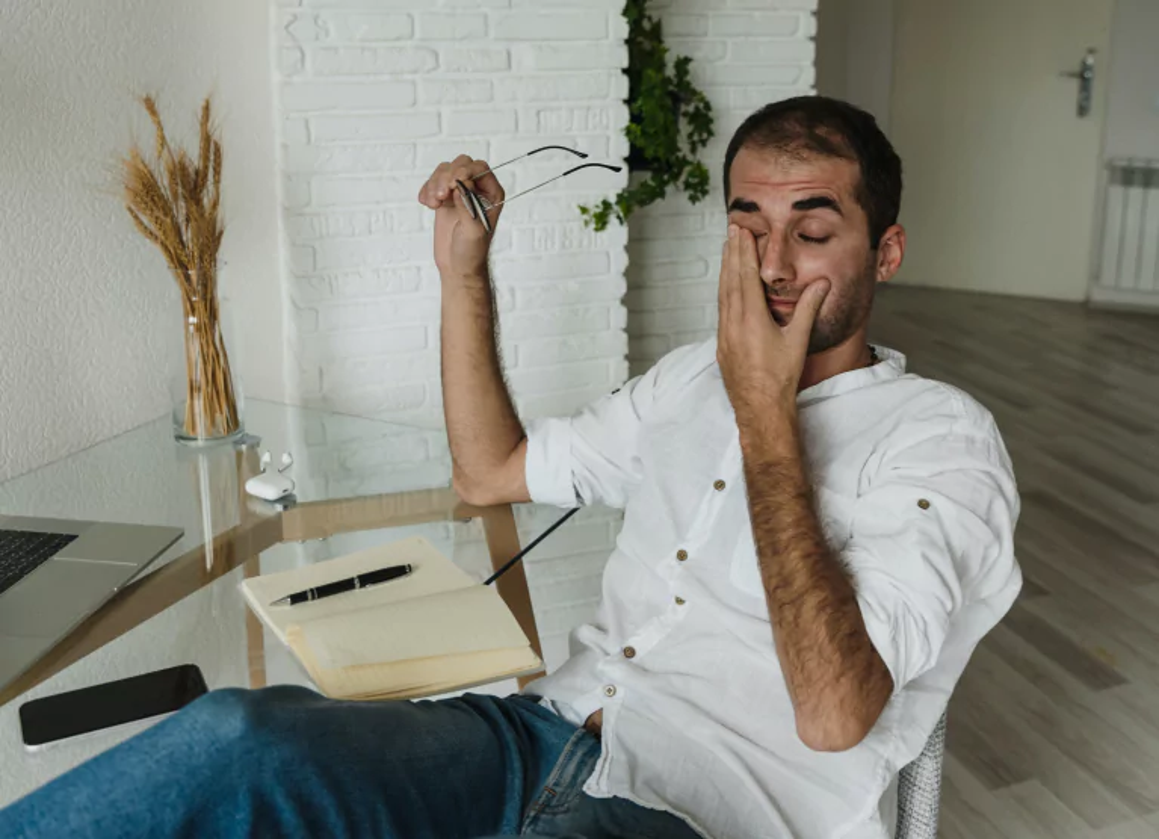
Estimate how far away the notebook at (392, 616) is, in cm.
134.8
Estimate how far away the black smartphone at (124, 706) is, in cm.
125.4
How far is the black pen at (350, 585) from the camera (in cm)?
146.1
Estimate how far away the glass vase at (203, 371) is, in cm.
195.8
